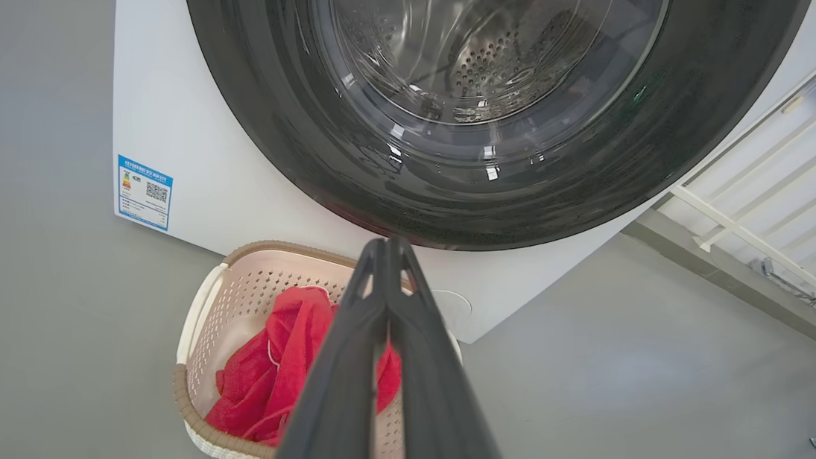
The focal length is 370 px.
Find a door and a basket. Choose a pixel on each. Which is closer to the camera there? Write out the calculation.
Door: at (705, 108), depth ≈ 29.8 cm
Basket: at (204, 311), depth ≈ 34.4 cm
Comparison: 29.8 < 34.4
Answer: door
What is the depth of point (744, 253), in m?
1.339
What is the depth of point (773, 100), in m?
0.326
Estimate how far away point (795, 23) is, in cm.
25.3
